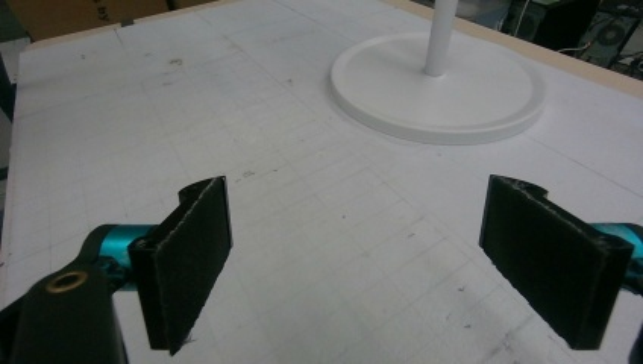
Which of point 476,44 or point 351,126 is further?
point 476,44

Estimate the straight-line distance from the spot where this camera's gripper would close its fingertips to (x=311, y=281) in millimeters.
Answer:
90

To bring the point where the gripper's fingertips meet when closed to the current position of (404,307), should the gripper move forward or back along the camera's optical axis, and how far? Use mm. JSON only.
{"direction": "forward", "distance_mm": 61}

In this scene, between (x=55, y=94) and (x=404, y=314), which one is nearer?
(x=404, y=314)

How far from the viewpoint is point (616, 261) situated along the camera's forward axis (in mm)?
61

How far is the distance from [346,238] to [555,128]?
8.30 inches

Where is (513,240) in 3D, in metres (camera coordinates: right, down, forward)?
(0.052, 0.016, 0.089)

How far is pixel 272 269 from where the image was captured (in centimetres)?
19.3

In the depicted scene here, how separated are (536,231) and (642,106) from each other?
0.32 meters

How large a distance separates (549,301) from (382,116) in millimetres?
220

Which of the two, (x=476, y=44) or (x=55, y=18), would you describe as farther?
(x=55, y=18)

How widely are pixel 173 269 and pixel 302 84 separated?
303 millimetres

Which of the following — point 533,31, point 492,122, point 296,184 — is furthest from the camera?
point 533,31

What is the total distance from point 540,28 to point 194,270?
5.582 ft

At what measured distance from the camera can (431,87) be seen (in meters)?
0.31

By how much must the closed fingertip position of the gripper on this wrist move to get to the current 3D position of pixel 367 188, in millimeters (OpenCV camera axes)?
(24, -1, 123)

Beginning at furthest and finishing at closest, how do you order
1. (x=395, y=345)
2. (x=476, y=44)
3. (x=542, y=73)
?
(x=476, y=44)
(x=542, y=73)
(x=395, y=345)

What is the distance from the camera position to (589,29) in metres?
1.36

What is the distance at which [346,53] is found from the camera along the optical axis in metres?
0.37

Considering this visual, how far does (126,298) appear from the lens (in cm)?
18.4

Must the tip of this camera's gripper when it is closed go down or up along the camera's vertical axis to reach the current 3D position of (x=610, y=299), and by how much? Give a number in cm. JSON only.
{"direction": "down", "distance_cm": 1.7}

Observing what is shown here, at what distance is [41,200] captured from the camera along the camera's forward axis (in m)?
0.24

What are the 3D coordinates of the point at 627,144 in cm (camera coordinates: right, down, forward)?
(24.0, -2.9, 25.7)

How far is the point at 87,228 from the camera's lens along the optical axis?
0.728ft

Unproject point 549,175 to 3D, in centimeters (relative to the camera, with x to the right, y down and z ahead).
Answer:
(16.6, -0.5, 23.7)

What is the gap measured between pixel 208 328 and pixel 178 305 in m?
0.11

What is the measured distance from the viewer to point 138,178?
25.4 centimetres
